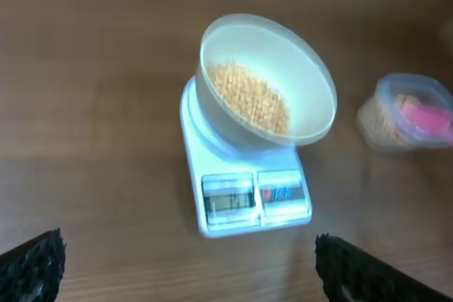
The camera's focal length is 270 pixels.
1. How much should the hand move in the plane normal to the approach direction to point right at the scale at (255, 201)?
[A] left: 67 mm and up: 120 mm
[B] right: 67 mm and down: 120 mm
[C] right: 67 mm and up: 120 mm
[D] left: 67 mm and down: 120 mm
B
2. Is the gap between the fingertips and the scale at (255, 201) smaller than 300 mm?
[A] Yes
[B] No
A
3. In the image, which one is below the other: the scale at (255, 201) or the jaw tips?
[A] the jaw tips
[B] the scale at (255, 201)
A
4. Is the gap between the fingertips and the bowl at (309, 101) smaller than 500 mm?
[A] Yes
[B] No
A
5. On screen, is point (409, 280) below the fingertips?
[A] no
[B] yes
B
